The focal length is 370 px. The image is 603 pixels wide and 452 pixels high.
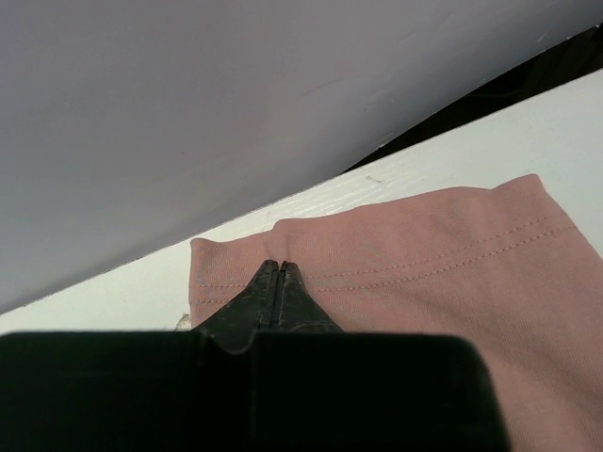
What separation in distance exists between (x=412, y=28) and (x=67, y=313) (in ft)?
0.631

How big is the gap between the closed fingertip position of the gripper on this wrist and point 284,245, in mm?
13

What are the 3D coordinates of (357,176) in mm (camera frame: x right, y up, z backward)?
(29, 24, -170)

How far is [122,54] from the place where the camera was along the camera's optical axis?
11.0 cm

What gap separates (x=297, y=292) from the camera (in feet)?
0.352

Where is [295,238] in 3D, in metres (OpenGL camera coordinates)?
(0.000, -0.004, -0.160)

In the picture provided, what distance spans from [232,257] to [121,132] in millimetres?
66

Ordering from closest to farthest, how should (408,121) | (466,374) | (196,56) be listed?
(466,374)
(196,56)
(408,121)

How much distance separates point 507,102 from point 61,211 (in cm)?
22.1

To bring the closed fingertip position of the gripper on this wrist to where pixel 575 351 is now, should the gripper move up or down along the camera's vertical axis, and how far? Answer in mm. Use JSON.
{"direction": "down", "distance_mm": 23}

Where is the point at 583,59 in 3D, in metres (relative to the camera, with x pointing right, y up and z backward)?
(0.159, 0.093, -0.201)

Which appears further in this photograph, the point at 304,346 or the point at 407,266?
the point at 407,266

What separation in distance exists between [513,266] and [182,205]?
13.8 centimetres

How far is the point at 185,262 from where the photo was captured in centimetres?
16.5

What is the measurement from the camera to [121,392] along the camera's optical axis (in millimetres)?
31

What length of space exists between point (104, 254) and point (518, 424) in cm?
17.4

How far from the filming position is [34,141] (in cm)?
12.0

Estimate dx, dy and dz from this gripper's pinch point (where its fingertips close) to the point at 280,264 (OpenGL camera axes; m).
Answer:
(-0.001, 0.002, -0.004)

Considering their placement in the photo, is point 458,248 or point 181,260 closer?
point 458,248

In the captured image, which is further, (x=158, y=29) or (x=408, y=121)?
(x=408, y=121)

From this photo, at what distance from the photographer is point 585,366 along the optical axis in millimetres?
117

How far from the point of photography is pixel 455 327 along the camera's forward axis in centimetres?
13.1

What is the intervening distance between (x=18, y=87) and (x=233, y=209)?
0.300 feet

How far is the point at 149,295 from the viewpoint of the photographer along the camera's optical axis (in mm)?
161

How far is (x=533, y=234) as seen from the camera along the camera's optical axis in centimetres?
14.1

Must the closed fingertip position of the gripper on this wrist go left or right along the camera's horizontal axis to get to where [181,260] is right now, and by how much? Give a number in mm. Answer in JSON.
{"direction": "left", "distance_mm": 45}

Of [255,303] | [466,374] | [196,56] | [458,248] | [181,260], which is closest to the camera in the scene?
[466,374]
